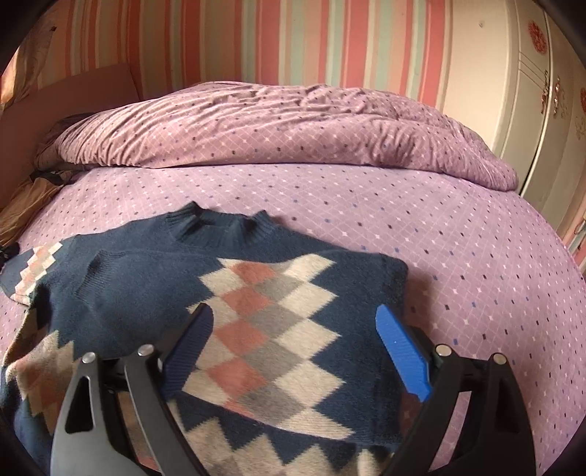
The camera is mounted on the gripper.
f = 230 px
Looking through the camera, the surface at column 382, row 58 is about 96 centimetres away.
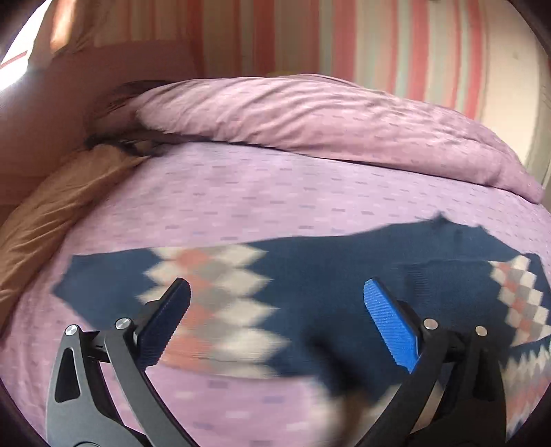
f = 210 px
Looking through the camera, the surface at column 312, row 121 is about 47 centimetres away.
